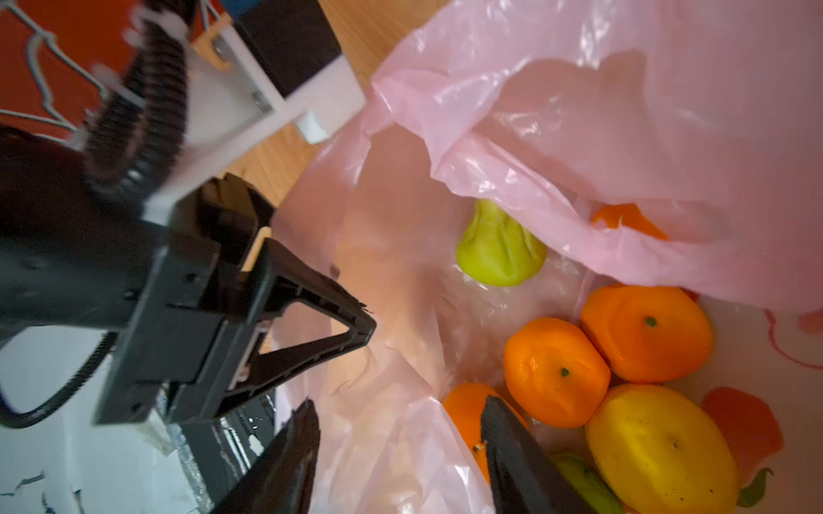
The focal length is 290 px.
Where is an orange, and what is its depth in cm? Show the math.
Location: (556, 369)
Edge pixels: (519, 404), (591, 344)
Span in the image = sqrt((591 - 519)^2 + (404 - 344)^2) = 94 px
Actual span: about 6.3 cm
Depth = focal length * actual span / span in the image = 290 * 6.3 / 94 = 19.4 cm
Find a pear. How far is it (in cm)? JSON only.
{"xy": [499, 254], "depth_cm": 22.1}
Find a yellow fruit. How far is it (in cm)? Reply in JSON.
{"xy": [659, 449], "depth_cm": 16.1}
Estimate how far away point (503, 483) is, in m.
0.076
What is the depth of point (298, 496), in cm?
7.2
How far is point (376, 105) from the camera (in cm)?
13.1
